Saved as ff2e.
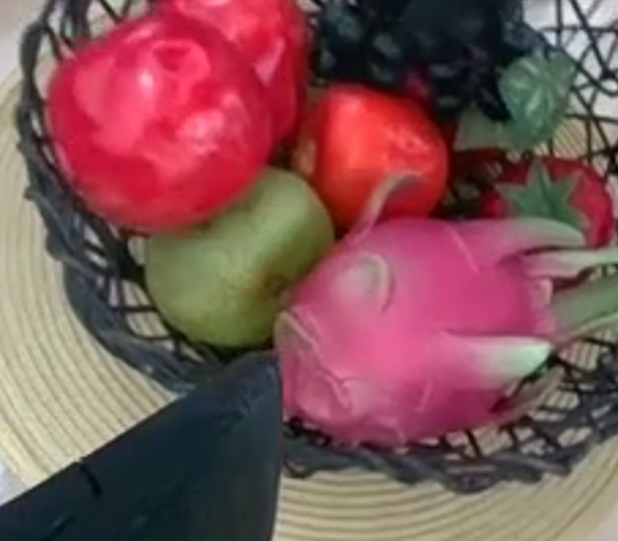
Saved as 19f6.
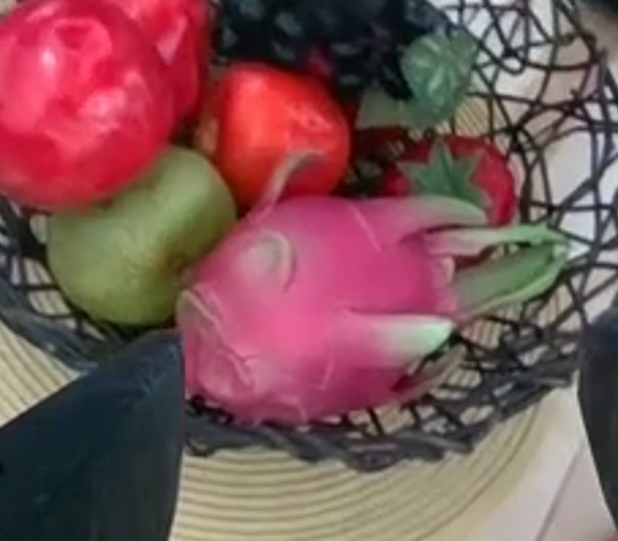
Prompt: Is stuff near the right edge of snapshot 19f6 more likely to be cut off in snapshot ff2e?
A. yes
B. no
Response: A. yes

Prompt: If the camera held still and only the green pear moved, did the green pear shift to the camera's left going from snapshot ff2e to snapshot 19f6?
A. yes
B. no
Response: A. yes

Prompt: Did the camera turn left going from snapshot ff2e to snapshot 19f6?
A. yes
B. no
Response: B. no

